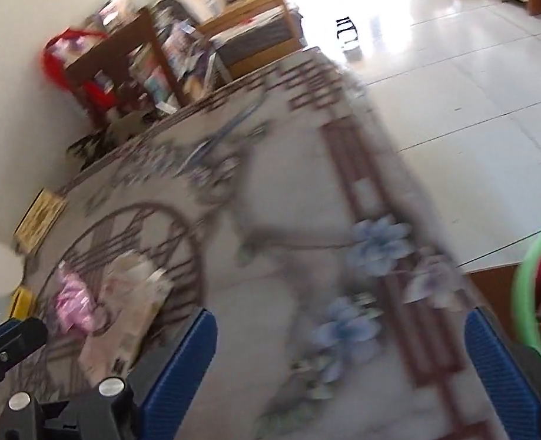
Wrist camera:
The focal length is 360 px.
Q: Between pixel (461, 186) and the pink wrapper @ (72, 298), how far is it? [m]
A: 1.22
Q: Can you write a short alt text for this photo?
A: A table with a floral-patterned cover and a few small items on it, seen from a gripper above a tiled floor.
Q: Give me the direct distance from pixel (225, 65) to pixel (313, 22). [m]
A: 1.08
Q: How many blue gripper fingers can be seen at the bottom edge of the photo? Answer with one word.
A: Two
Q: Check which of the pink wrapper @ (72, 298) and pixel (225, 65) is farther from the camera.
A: pixel (225, 65)
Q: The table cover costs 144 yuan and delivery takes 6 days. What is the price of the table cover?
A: 144 yuan
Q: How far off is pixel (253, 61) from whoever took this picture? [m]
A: 2.11
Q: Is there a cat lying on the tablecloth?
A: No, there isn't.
